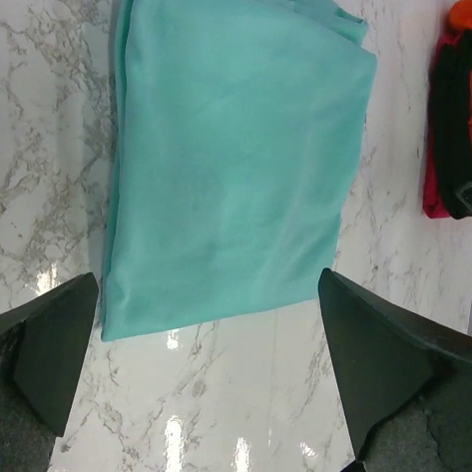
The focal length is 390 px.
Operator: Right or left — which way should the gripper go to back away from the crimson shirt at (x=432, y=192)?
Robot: left
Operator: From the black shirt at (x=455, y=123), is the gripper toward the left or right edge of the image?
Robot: left
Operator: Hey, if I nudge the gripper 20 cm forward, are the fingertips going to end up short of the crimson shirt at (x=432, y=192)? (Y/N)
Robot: Y
